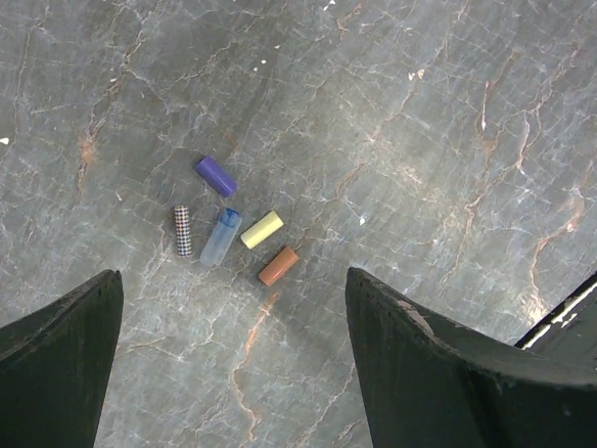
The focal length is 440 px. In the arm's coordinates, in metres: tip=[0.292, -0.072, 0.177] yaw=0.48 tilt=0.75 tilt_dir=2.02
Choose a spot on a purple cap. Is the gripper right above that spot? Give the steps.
Purple cap: at (223, 184)
Spot straight below the gripper: (229, 218)
Offset right in the picture ≈ -0.003 m
Offset up in the picture ≈ 0.024 m
Picture right, in the arm's axes = (cos(yaw), sin(yaw)) = (cos(0.48), sin(0.48)) = (0.887, 0.462)
Picture up, in the arm's axes = (-sin(yaw), cos(yaw)) = (-0.462, 0.887)
Move = offset right × picture right + offset up × picture up = -0.003 × (0.887, 0.462) + 0.024 × (-0.462, 0.887) = (-0.014, 0.020) m
Target = tip + move = (0.292, -0.072) + (-0.014, 0.020) = (0.278, -0.052) m
Distance to move = √((-0.014)² + 0.020²) = 0.024 m
Lined up (within 0.02 m)? 0.024 ≥ 0.02, so no
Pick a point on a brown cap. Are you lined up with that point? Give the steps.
Brown cap: at (283, 261)
Spot straight below the gripper: (229, 218)
Offset right in the picture ≈ 0.039 m
Offset up in the picture ≈ -0.031 m
Picture right, in the arm's axes = (cos(yaw), sin(yaw)) = (cos(0.48), sin(0.48)) = (0.887, 0.462)
Picture up, in the arm's axes = (-sin(yaw), cos(yaw)) = (-0.462, 0.887)
Move = offset right × picture right + offset up × picture up = 0.039 × (0.887, 0.462) + (-0.031) × (-0.462, 0.887) = (0.049, -0.009) m
Target = tip + move = (0.292, -0.072) + (0.049, -0.009) = (0.341, -0.081) m
Distance to move = √(0.049² + (-0.009)²) = 0.050 m
Lined up (within 0.02 m)? 0.050 ≥ 0.02, so no
